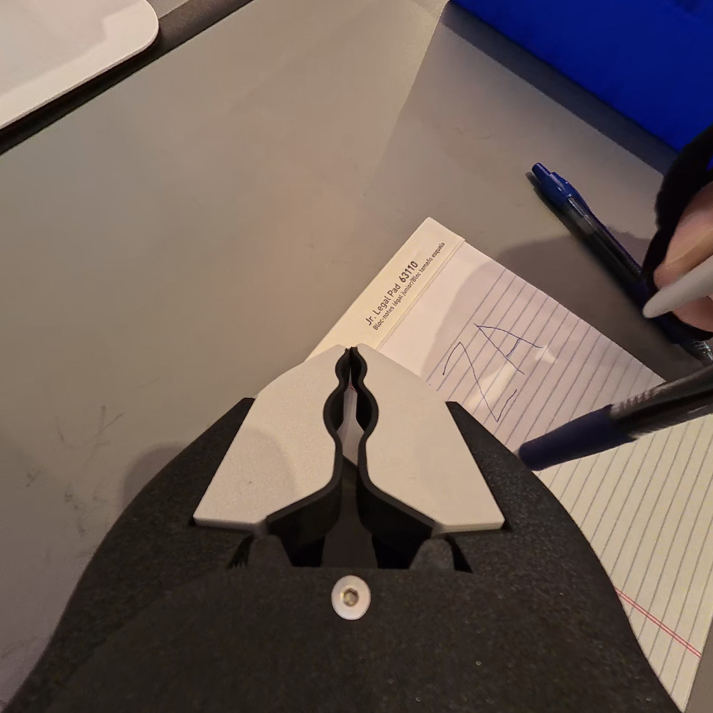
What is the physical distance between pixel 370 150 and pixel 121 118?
134 mm

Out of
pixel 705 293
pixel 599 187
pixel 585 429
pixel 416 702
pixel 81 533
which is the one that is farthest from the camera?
pixel 599 187

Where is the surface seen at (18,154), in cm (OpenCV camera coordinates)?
(-16.6, -9.9, 16.2)

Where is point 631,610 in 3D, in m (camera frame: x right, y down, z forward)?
(0.116, 0.107, 0.135)

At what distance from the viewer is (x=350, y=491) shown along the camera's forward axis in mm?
135

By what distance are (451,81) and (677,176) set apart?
18.2 cm

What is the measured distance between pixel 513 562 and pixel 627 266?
0.19m

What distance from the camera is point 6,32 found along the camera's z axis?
179 mm

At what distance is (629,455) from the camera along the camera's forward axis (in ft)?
0.51

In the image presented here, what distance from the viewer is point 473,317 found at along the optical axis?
168 millimetres

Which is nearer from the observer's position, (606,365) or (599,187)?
(606,365)

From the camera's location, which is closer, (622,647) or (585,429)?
(622,647)

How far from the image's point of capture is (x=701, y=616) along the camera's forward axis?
137 millimetres

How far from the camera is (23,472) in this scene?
0.399 feet

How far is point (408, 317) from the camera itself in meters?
0.16

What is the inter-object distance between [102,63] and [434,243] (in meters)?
0.20

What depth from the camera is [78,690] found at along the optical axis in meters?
0.04

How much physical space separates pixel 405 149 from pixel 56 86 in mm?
186

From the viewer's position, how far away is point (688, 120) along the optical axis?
0.21m

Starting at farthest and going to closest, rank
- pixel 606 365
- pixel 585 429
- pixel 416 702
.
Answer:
pixel 606 365, pixel 585 429, pixel 416 702

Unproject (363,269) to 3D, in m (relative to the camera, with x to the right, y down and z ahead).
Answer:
(0.003, -0.044, 0.169)

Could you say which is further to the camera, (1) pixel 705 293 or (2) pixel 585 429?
(2) pixel 585 429

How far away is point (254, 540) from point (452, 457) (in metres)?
0.05
